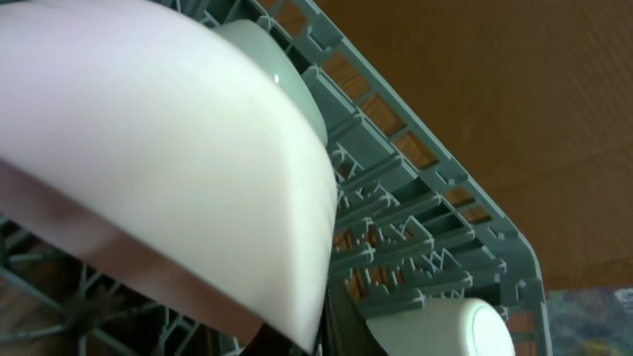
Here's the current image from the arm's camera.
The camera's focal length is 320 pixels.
From where this photo was taken, how far away is the surface at (598, 123)? -> around 37.6 cm
What's the distance to the small white cup seen at (445, 326) from the camera position? -> around 20.0 cm
Any idea how far the surface at (451, 332) is from the small white cup seen at (445, 326)? -> around 0.5 cm
